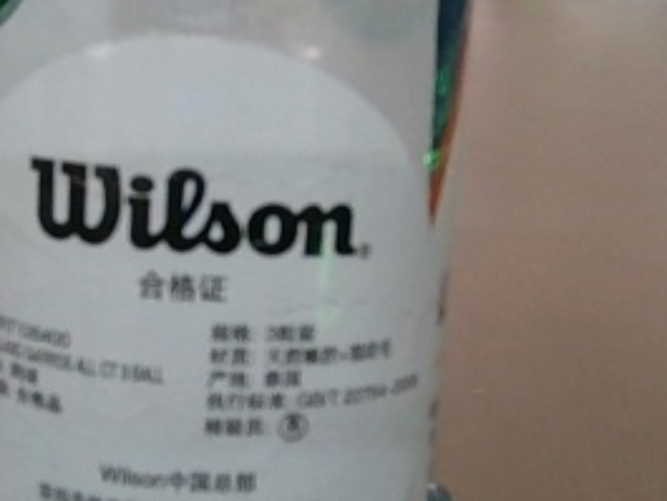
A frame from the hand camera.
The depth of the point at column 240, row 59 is 92 mm.
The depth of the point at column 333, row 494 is 107 mm.
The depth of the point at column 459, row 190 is 563 mm.
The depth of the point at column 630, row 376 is 389 mm.
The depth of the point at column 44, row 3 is 91 mm.
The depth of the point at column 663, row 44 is 994 mm.
